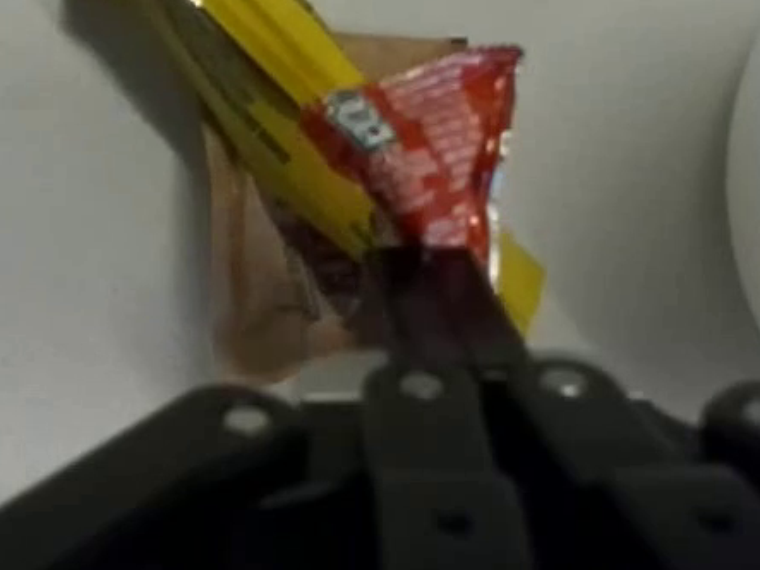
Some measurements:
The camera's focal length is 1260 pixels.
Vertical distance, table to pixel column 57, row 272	0.0 centimetres.
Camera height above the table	20.4 centimetres.
